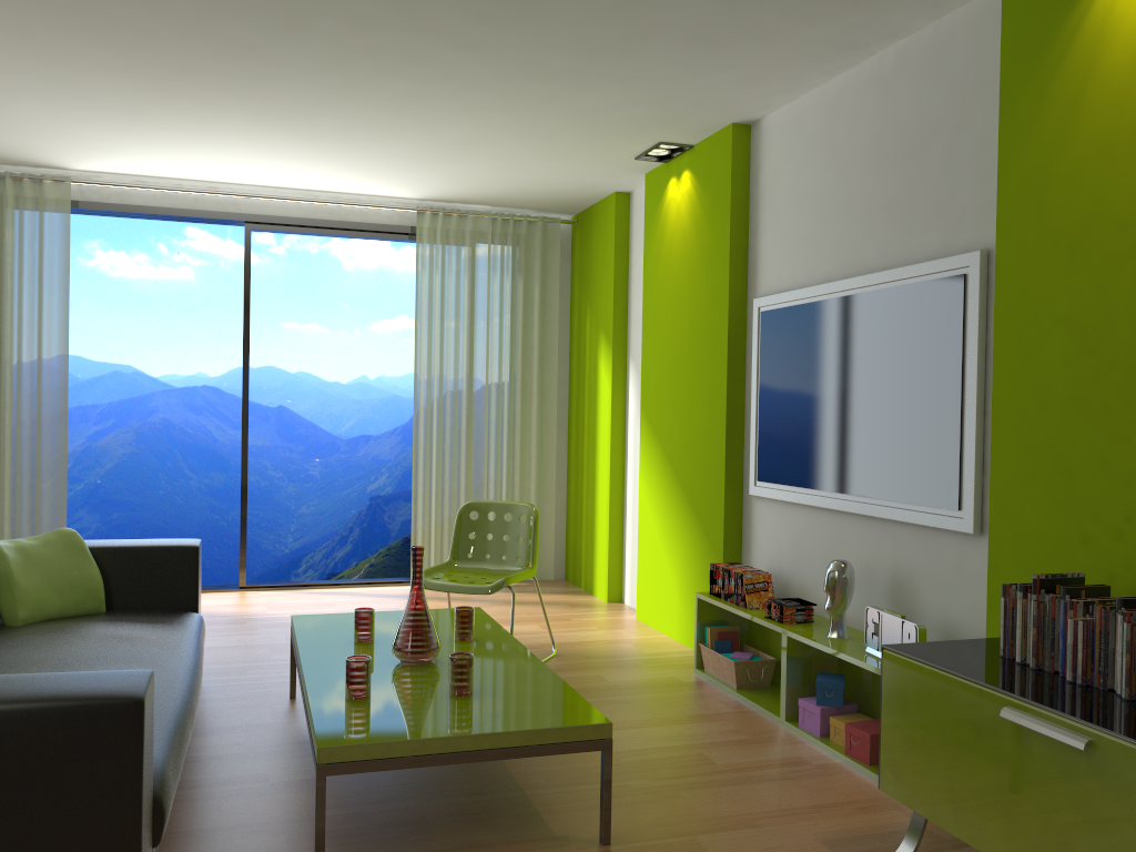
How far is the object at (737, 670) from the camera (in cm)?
447.3
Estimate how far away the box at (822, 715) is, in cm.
376.8
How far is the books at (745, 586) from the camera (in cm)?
445.1
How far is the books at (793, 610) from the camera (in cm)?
406.3
